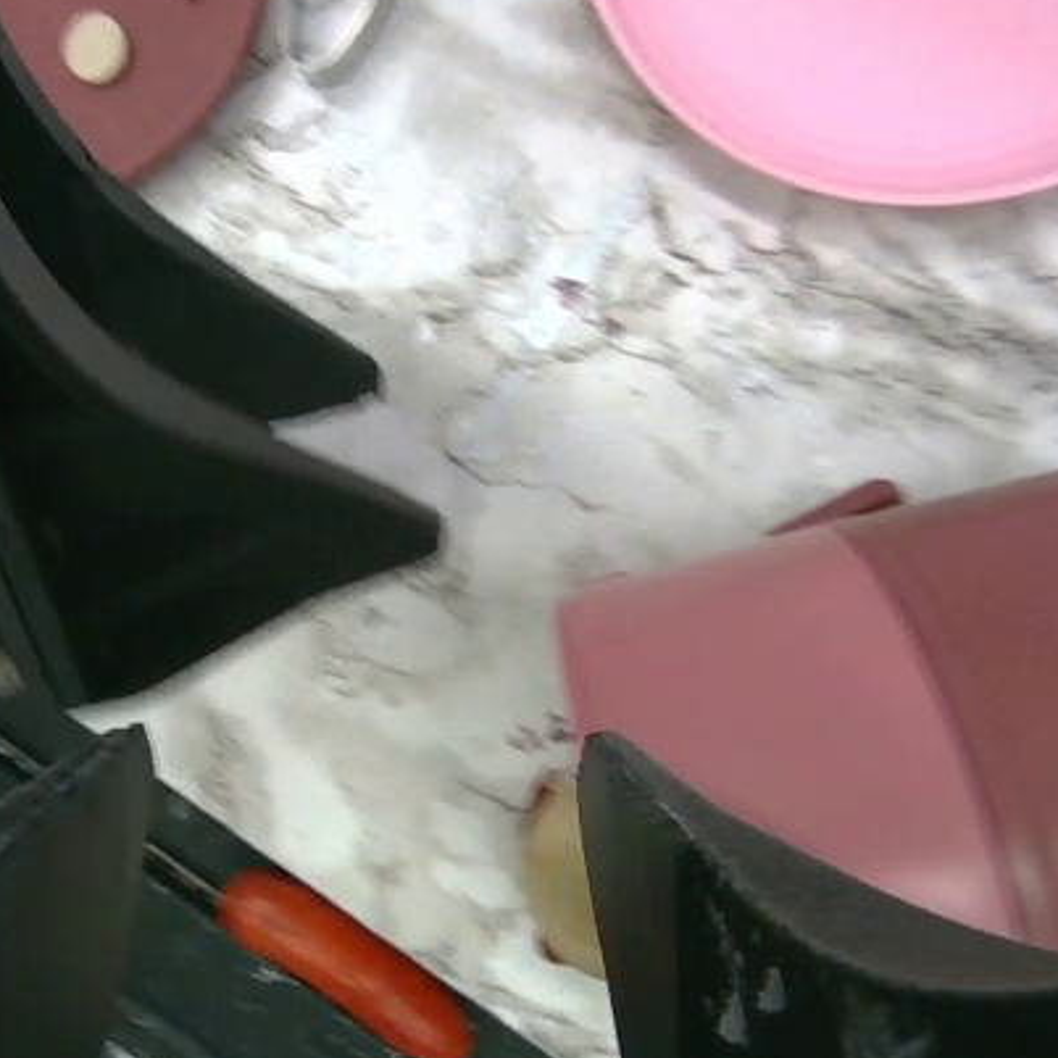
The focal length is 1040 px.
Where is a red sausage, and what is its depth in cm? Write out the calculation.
Position in the image: (275, 917)
Endpoints: (227, 884), (471, 1049)
Span in pixels = sqrt((471 - 227)^2 + (1049 - 884)^2) = 295 px
True span: about 9.8 cm
Distance = focal length * true span / span in pixels = 1040 * 9.8 / 295 = 34.5 cm
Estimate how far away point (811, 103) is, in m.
0.293
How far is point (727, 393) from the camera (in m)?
0.310
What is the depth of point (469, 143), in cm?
31.8
